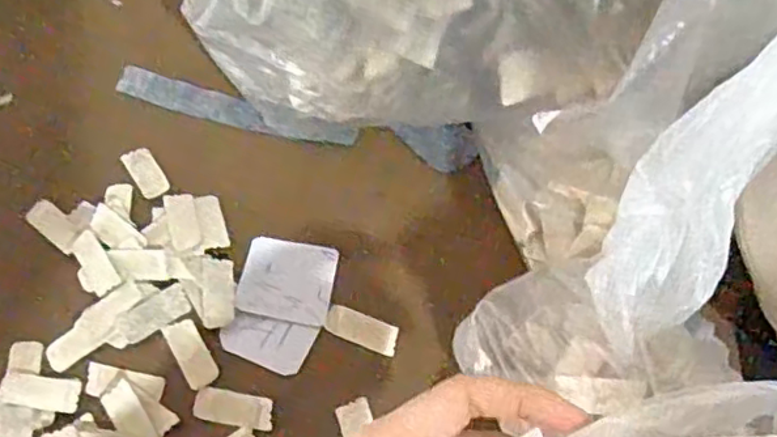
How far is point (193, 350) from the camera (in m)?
0.406
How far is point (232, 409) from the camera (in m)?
0.393
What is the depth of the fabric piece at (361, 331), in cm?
41.2
